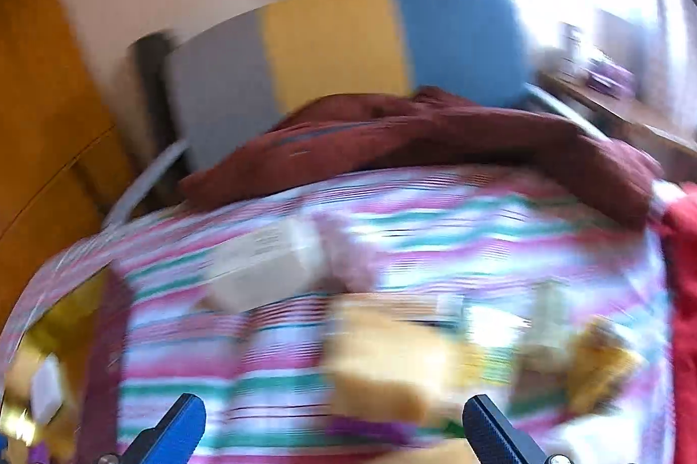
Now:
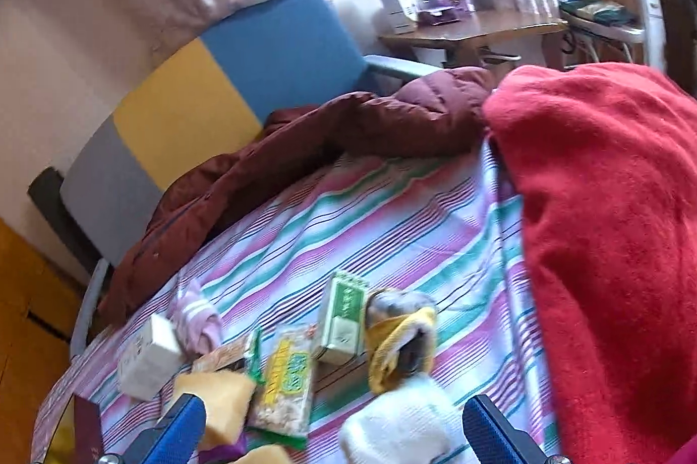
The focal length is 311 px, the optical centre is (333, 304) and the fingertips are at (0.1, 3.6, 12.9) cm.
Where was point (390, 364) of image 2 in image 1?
[605, 388]
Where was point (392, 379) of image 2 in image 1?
[596, 402]
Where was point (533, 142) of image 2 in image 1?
out of view
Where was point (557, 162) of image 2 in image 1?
out of view
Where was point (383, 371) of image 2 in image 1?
[598, 392]
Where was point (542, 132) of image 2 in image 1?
out of view
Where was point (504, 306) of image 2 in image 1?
[659, 375]
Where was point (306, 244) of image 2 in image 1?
[496, 231]
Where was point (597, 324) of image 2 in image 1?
out of view
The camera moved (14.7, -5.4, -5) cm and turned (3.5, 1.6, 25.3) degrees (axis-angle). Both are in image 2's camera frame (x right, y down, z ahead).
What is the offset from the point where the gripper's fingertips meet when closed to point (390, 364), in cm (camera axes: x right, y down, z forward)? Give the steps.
In image 1: (605, 388)
Lens distortion: too large to triangulate
Estimated depth ≈ 19.0 cm
Right of the camera = (x − centre x) × depth ÷ focal length = (390 − 333) × 19.0 ÷ 311 = 3.5 cm
Down from the camera = (y − centre y) × depth ÷ focal length = (364 − 304) × 19.0 ÷ 311 = 3.7 cm
From the fingertips = (right, down, depth) − fingertips = (3.5, 3.7, 19.0) − (0.1, 3.6, 12.9) = (3.4, 0.1, 6.1) cm
Between the fingers? no
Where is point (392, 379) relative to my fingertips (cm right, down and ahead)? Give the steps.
In image 1: (596, 402)
Lens distortion: too large to triangulate
Estimated depth ≈ 19.5 cm
Right of the camera = (x − centre x) × depth ÷ focal length = (392 − 333) × 19.5 ÷ 311 = 3.7 cm
Down from the camera = (y − centre y) × depth ÷ focal length = (379 − 304) × 19.5 ÷ 311 = 4.7 cm
From the fingertips = (right, down, depth) − fingertips = (3.7, 4.7, 19.5) − (0.1, 3.6, 12.9) = (3.6, 1.1, 6.6) cm
Between the fingers? no
